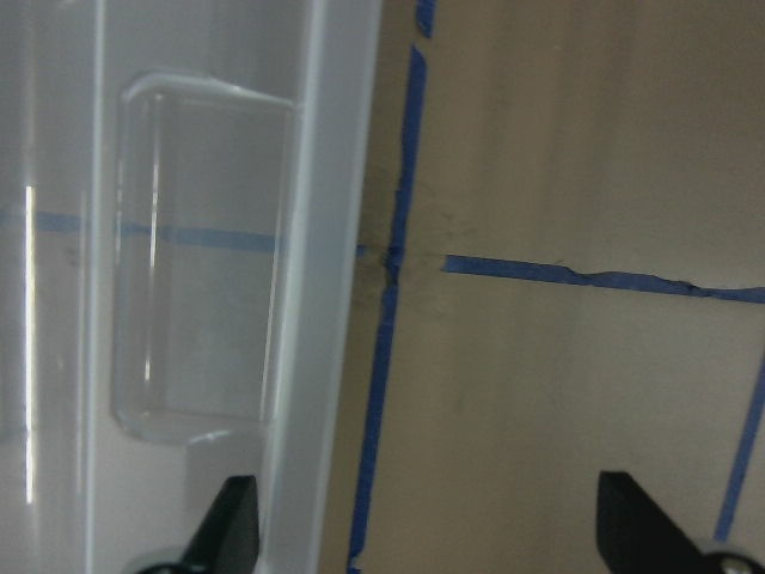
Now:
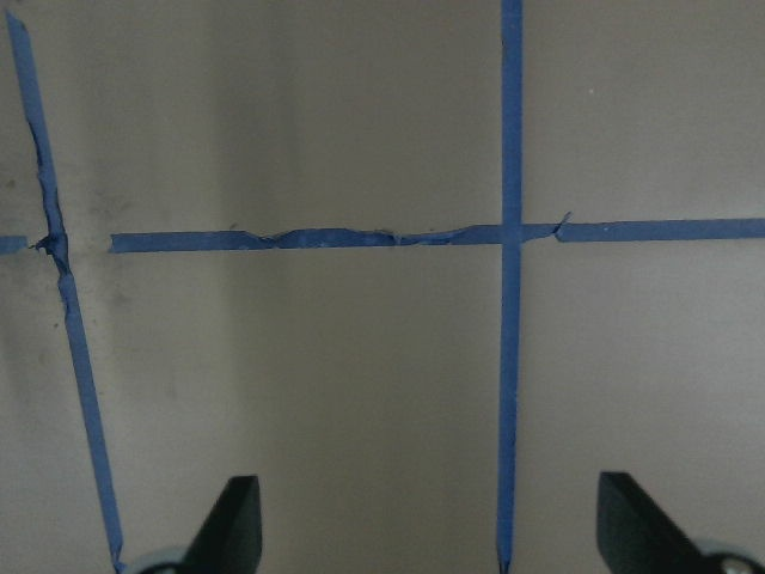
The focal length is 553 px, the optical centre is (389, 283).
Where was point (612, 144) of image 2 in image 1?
out of view
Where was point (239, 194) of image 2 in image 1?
[570, 237]
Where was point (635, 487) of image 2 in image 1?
on the gripper
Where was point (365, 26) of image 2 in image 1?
[712, 117]
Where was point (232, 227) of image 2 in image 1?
[557, 262]
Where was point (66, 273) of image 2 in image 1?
[393, 284]
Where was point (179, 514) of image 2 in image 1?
[428, 521]
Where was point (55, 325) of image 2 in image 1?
[367, 330]
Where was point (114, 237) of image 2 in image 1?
[448, 257]
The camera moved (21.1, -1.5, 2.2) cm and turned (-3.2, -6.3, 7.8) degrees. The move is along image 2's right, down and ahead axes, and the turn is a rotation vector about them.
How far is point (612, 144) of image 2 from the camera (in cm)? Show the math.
In image 1: out of view, so can't triangulate
Estimated depth ≈ 27.1 cm
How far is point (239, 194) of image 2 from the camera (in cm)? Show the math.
In image 1: (570, 237)
Lens distortion: small
Corrected for the turn = (570, 237) rotated by (3.2, 6.3, -7.8) degrees = (631, 173)
Disparity in x = 631 − 239 = 392 px
Pixels from centre = 631 − 389 = 242 px
Depth = (focal length × move right − pixels from centre × move ahead) / disparity = (553 × 21.1 − 242 × 2.2) / 392 = (11668.3 − 532.4) / 392 = 11135.9 / 392 = 28.4 cm
